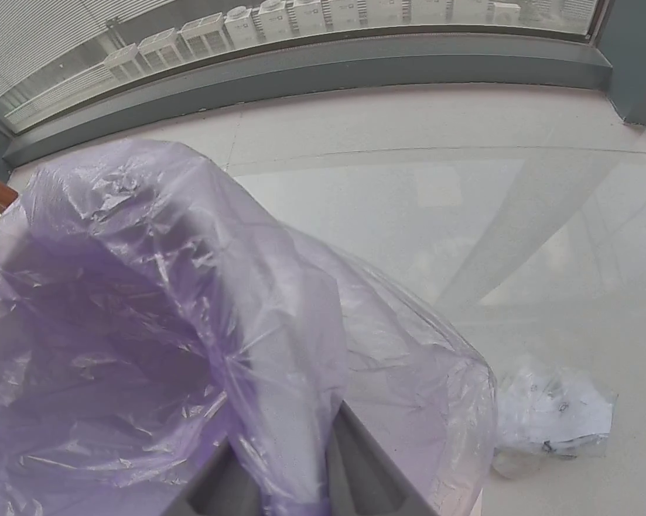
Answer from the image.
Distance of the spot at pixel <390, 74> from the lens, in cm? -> 41 centimetres
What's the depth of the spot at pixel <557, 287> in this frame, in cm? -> 29 centimetres
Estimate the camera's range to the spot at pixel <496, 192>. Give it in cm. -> 34 centimetres
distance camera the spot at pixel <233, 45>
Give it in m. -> 0.45 metres
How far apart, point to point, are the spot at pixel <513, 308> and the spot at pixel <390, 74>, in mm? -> 365 millimetres
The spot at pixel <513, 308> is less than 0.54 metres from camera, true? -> yes
